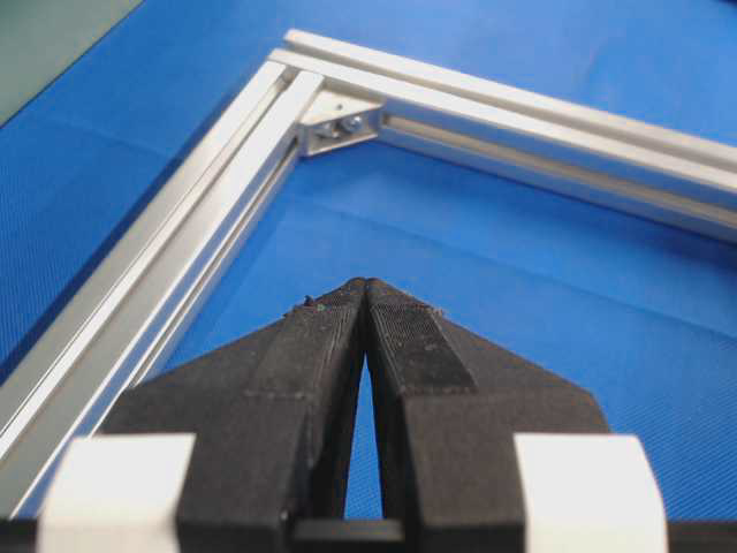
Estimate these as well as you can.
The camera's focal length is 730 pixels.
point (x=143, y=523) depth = 2.4 inches
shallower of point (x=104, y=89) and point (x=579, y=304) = point (x=579, y=304)
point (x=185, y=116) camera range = 14.1 inches
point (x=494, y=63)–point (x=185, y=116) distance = 6.7 inches
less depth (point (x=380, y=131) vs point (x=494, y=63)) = point (x=380, y=131)
